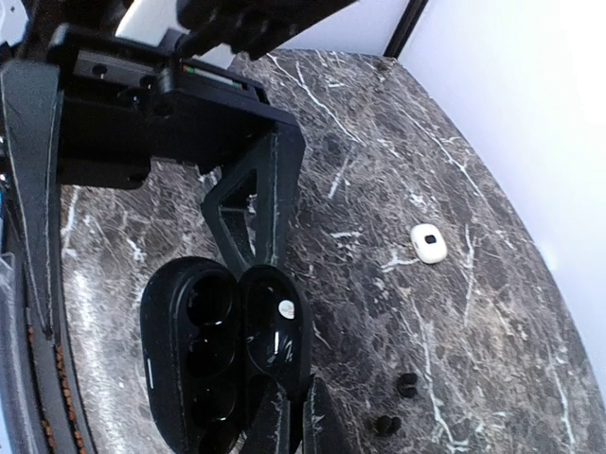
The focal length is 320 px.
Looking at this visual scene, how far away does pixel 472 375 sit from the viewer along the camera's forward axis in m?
0.325

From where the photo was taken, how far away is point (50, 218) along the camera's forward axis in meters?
0.071

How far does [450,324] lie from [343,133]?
31.4cm

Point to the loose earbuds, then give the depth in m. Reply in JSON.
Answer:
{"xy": [406, 383], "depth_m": 0.296}

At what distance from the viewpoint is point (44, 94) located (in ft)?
0.227

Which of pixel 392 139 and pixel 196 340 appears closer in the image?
pixel 196 340

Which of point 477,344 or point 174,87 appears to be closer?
point 174,87

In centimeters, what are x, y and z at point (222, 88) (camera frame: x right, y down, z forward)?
(-2.9, -5.6, 12.1)

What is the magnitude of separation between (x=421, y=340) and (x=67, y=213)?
1.388 ft

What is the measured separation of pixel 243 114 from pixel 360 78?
550 mm

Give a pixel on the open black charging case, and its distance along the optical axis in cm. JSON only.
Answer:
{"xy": [222, 351], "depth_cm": 8.5}

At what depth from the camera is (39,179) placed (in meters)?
0.068

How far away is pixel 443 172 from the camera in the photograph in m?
0.503

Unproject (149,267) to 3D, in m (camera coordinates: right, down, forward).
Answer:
(-0.144, 0.039, 0.300)

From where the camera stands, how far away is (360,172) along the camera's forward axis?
446 millimetres

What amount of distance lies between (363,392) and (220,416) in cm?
25.0

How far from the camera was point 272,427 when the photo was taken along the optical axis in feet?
0.218

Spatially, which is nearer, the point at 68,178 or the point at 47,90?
the point at 47,90

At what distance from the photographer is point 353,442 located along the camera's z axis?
0.260m
